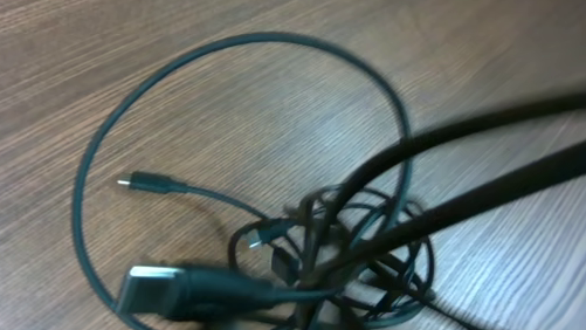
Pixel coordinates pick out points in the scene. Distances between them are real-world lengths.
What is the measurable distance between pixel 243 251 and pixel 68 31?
7.12 inches

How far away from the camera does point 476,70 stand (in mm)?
407

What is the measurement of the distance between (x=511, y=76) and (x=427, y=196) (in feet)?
0.670

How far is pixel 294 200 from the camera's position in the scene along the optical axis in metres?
0.281

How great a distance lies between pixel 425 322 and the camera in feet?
1.014

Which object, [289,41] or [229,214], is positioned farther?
[289,41]

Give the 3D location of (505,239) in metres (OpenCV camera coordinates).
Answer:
(0.210, 0.073, 0.373)

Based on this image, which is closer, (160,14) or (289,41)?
(160,14)

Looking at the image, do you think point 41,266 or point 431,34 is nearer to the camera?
point 41,266

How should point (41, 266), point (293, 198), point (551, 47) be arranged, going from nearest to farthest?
point (41, 266), point (293, 198), point (551, 47)

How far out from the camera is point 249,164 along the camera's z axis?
0.272 metres

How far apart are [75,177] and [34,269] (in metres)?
0.055

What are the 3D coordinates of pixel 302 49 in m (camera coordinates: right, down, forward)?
(0.008, -0.095, 0.313)

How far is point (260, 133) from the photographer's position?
0.281 m

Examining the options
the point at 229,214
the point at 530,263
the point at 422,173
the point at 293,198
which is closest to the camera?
the point at 229,214

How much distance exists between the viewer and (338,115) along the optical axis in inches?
12.42

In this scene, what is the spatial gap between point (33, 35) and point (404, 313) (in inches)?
12.81

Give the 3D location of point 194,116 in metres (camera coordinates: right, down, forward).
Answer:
(-0.068, -0.033, 0.262)

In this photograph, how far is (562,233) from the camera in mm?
413

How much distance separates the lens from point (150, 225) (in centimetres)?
23.4

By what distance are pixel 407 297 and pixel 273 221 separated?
133 millimetres

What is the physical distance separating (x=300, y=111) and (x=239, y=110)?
1.97 inches

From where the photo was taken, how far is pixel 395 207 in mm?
319
